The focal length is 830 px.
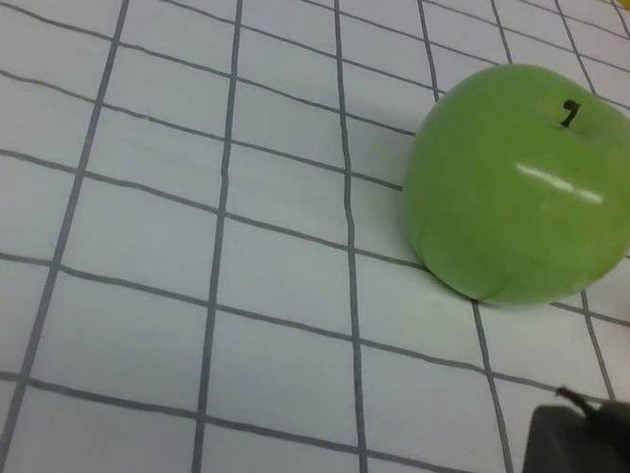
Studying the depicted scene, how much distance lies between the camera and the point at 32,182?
0.249m

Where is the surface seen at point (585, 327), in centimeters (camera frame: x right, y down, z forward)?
(9.8, 3.3, 31.1)

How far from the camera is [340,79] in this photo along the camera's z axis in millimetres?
359

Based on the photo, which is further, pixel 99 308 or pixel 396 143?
pixel 396 143

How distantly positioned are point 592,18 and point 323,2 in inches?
7.71

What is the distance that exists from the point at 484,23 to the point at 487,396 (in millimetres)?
246

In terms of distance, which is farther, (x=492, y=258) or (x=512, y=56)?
(x=512, y=56)

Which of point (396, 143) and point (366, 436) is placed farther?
point (396, 143)

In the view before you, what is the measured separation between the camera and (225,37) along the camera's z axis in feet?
1.131

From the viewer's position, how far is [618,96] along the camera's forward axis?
1.486 ft

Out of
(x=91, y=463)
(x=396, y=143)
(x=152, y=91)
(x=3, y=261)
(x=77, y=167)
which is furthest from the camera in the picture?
(x=396, y=143)

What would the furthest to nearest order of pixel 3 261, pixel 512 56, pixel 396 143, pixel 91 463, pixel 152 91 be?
pixel 512 56, pixel 396 143, pixel 152 91, pixel 3 261, pixel 91 463

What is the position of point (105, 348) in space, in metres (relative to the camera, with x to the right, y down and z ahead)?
(-0.056, 0.030, 0.221)

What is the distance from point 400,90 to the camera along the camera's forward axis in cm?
37.2

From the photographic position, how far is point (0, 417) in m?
0.195

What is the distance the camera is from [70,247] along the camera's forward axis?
0.239m

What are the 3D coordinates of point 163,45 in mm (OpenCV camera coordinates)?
(-59, -74, 324)

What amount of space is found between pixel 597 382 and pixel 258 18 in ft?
0.660

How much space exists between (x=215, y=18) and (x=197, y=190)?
0.105 meters

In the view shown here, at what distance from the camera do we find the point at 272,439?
0.223m

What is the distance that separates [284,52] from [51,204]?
0.144 m

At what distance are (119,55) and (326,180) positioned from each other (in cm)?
9.0

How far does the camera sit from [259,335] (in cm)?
24.6
